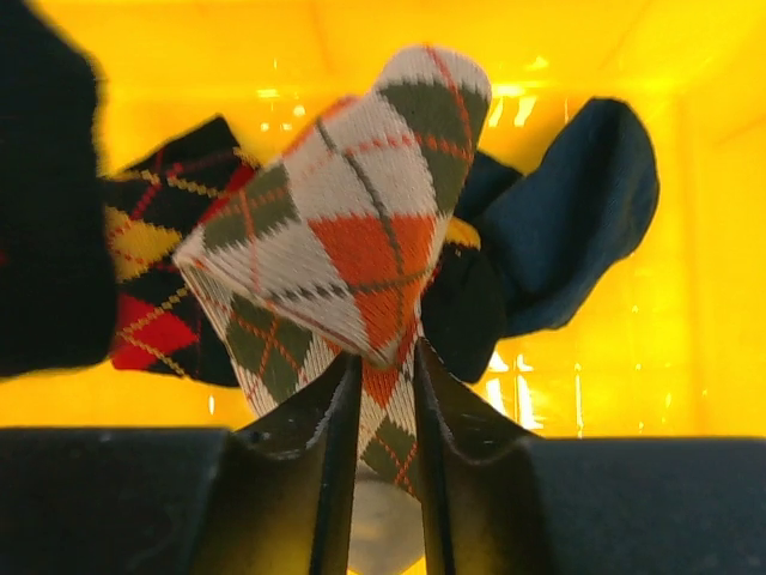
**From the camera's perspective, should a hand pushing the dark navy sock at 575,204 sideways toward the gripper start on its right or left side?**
right

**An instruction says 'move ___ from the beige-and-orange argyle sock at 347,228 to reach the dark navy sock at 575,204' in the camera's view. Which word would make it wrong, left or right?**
left

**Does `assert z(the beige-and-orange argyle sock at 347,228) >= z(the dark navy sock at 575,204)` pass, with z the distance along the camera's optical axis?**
no

